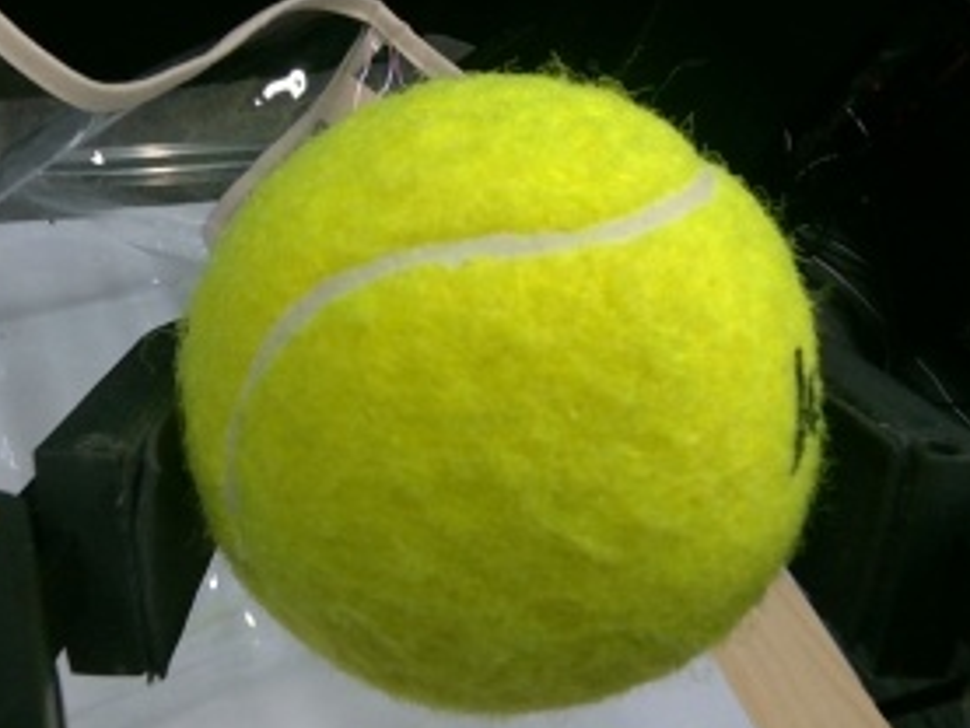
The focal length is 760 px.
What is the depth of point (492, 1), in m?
1.504
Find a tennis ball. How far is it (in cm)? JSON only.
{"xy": [499, 390], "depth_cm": 5.7}
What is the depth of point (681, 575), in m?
0.061
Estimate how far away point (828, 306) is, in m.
1.659
